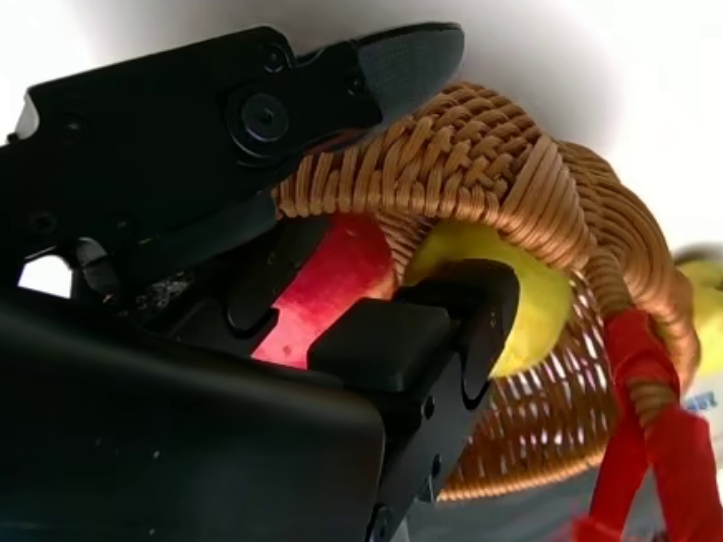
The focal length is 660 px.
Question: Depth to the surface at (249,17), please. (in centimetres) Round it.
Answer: 19 centimetres

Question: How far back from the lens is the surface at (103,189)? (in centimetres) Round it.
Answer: 8 centimetres

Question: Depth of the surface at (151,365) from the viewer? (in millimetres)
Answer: 73 millimetres

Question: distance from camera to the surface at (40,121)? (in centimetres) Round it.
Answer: 8 centimetres

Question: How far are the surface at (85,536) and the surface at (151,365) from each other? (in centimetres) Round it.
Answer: 2 centimetres

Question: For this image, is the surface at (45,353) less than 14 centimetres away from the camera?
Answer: yes

